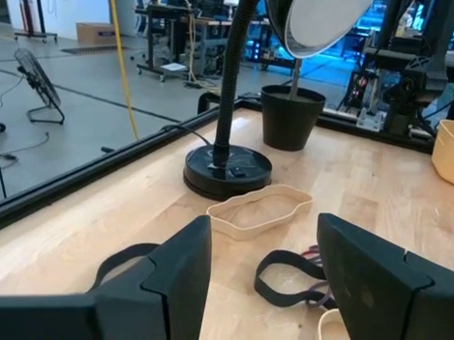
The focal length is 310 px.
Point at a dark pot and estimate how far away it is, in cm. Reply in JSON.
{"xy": [290, 116], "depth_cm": 53.7}
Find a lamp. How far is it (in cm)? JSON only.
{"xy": [314, 16], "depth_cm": 27.8}
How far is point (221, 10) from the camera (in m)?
4.42
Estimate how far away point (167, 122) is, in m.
2.99
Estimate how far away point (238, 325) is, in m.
0.25
